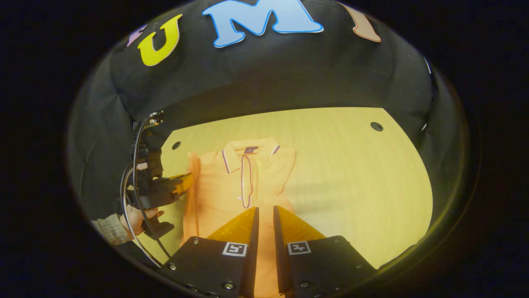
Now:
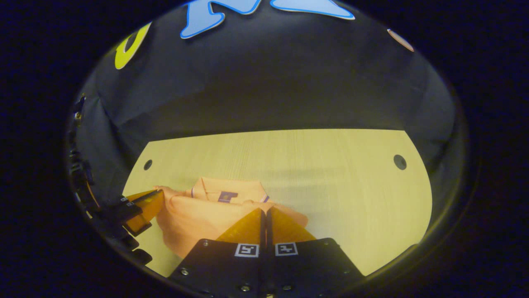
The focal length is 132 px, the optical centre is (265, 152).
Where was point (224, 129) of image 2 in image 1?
[242, 113]
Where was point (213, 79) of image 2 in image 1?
[238, 77]
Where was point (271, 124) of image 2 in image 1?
[277, 108]
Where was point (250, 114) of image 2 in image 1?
[262, 100]
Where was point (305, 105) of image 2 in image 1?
[299, 93]
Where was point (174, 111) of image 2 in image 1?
[204, 100]
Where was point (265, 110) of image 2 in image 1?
[273, 97]
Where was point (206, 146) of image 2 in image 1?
[230, 125]
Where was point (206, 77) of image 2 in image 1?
[233, 75]
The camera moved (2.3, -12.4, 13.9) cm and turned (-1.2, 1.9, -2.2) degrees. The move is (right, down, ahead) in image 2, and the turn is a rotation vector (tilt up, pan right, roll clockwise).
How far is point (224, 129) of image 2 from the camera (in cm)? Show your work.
Same point in image 1: (242, 113)
Lens distortion: too large to triangulate
Estimated depth ≈ 40.8 cm
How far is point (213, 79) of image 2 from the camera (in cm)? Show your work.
Same point in image 1: (238, 77)
Lens distortion: too large to triangulate
Estimated depth ≈ 24.5 cm
